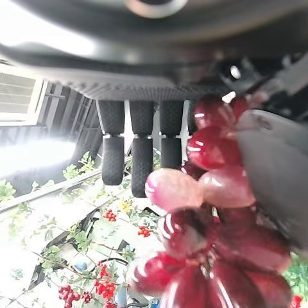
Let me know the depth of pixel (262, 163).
0.067 meters

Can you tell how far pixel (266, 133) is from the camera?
0.060 meters

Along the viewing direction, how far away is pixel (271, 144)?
0.061 meters

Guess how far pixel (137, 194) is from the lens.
0.142 meters

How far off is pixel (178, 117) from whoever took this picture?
0.129 meters

